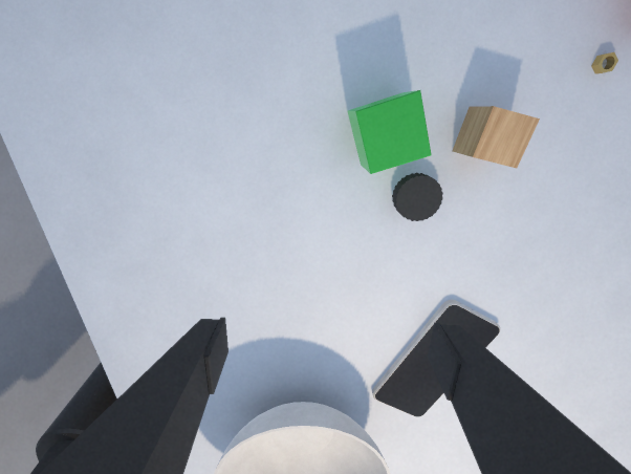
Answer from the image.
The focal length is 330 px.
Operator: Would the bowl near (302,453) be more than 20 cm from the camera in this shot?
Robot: Yes
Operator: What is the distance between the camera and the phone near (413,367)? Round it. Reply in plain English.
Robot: 35 cm from the camera.
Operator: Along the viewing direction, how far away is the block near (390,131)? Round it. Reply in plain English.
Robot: Depth: 23 cm.
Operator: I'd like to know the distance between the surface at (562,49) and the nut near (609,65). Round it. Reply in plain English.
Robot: Around 4 cm, point to point.
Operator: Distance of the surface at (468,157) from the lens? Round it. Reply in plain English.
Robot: The surface at (468,157) sits about 28 cm away.
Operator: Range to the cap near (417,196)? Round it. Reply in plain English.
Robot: It's roughly 28 cm from the lens.
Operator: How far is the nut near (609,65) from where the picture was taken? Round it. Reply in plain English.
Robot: Maybe 25 cm.
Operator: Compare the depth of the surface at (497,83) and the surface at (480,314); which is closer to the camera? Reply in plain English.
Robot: It looks like the surface at (497,83) is nearer.
